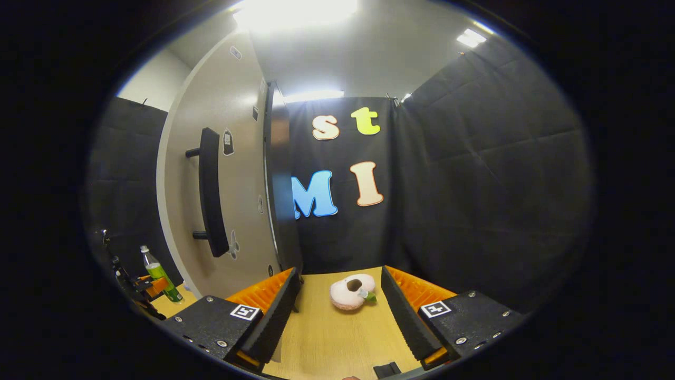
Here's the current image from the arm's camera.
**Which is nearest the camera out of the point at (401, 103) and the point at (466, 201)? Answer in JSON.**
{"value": "point at (466, 201)"}

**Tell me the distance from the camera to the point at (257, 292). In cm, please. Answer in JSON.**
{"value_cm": 9.1}

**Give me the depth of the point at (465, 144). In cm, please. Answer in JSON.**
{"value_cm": 58.2}

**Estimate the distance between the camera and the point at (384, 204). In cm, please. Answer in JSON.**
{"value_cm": 101.8}

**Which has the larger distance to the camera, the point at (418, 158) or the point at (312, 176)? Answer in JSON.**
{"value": "point at (312, 176)"}

